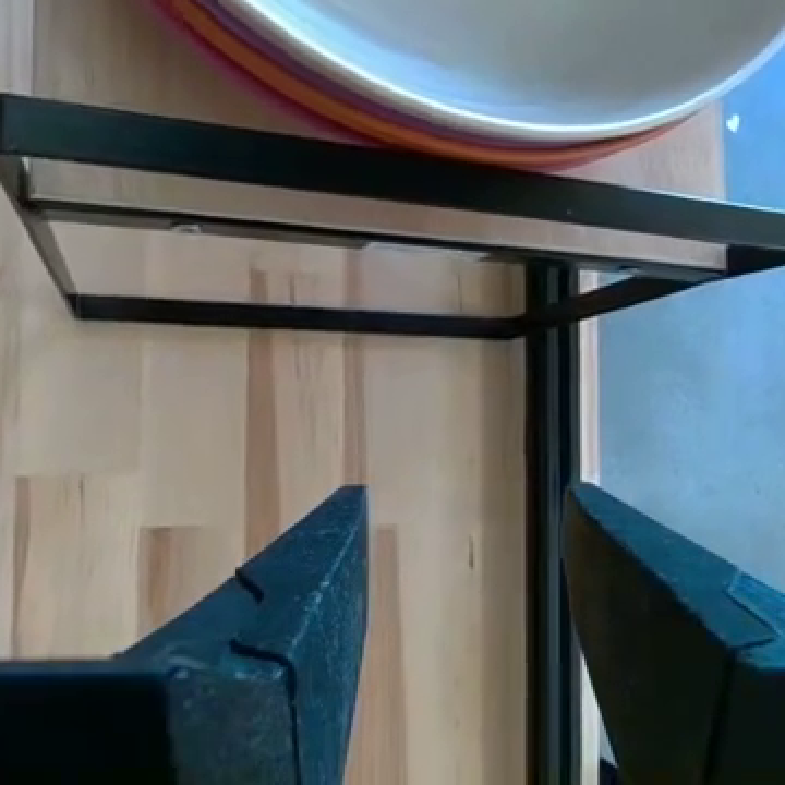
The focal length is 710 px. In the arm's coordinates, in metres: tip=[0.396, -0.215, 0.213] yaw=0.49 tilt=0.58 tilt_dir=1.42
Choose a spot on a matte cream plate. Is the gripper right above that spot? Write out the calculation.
Matte cream plate: pixel (535, 73)
Going straight down, the gripper lands at: (248, 479)
Error right in the picture ≈ 0.036 m
Error up in the picture ≈ 0.100 m
Picture right, in the arm's axes = (cos(yaw), sin(yaw)) = (cos(0.49), sin(0.49)) = (0.882, 0.471)
Picture up, in the arm's axes = (-sin(yaw), cos(yaw)) = (-0.471, 0.882)
Move = error right × picture right + error up × picture up = 0.036 × (0.882, 0.471) + 0.100 × (-0.471, 0.882) = (-0.015, 0.105) m
Goal = tip + move = (0.396, -0.215) + (-0.015, 0.105) = (0.381, -0.110) m
Length of the move = √((-0.015)² + 0.105²) = 0.106 m
Lined up (within 0.02 m)? 0.106 ≥ 0.02, so no
